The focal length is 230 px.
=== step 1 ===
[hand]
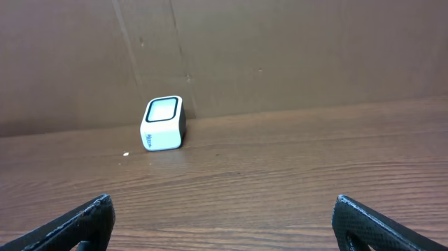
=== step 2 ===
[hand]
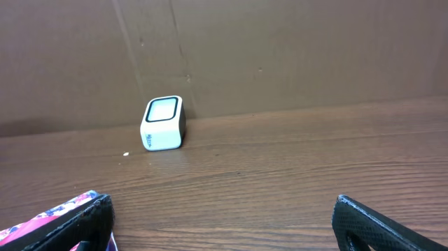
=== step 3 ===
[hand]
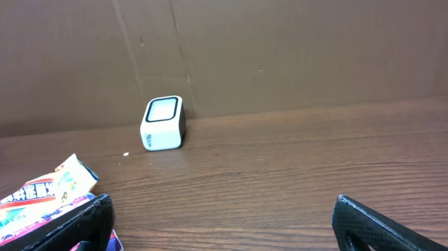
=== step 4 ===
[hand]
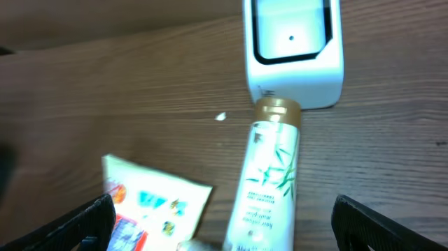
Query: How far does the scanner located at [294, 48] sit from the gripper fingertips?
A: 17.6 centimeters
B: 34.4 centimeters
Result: A
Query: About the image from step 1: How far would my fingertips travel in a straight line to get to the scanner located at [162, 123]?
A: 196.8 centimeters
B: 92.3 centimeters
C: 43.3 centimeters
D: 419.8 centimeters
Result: C
